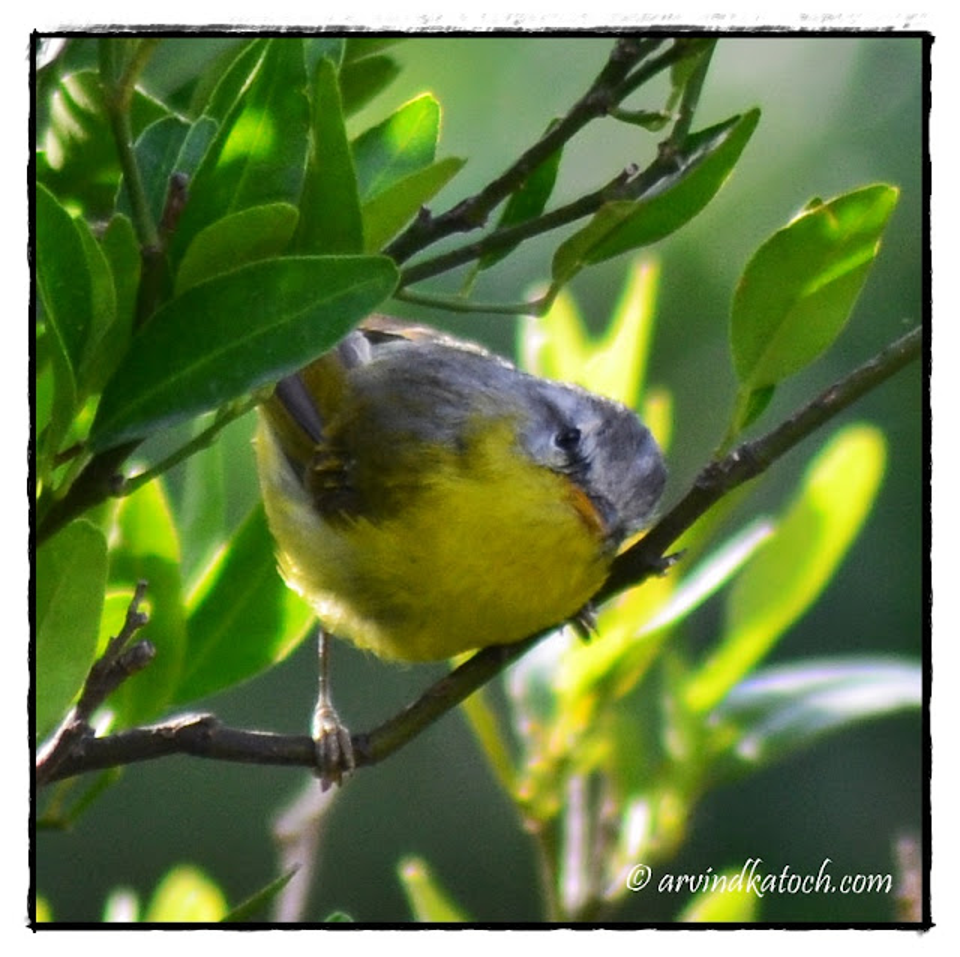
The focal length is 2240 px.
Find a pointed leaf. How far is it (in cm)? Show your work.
Location: (237, 338)
Endpoints: (93, 425), (387, 260)
Size in the image = √((387 - 93)² + (425 - 260)²) = 337 px
Physical size ≈ 3.6 cm
Distance = focal length · physical size / size in the image = 2240 · 3.6 / 337 = 23.9 cm
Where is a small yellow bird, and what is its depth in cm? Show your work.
Location: (446, 494)
Endpoints: (260, 476), (653, 509)
Size in the image = √((653 - 260)² + (509 - 476)²) = 394 px
Physical size ≈ 5.7 cm
Distance = focal length · physical size / size in the image = 2240 · 5.7 / 394 = 32.4 cm
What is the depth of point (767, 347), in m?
0.268
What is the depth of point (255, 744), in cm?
26.1
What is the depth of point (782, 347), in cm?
26.7
